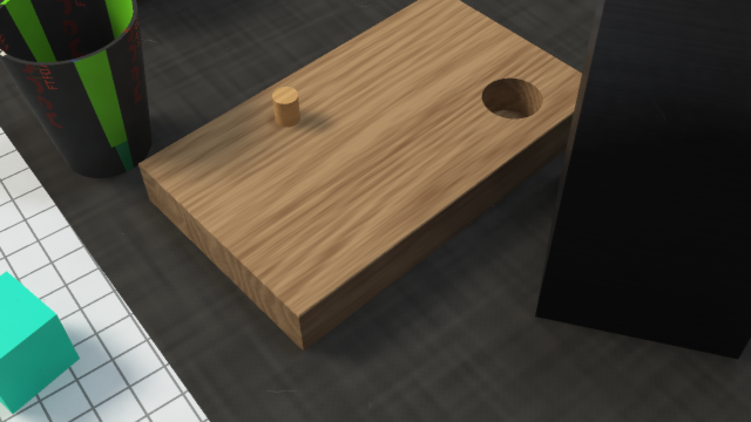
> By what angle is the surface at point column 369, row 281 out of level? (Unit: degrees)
90
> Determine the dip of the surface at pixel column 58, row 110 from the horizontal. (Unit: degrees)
83
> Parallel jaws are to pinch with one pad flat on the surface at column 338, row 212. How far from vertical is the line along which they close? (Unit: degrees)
0
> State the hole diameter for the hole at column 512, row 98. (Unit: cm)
3
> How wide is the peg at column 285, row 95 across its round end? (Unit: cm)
1
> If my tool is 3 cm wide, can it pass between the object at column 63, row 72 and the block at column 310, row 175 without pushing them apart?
no
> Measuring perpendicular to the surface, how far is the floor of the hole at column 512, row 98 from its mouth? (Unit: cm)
2
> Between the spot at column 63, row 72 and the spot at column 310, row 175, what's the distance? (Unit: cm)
11
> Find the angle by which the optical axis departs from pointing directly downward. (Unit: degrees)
41
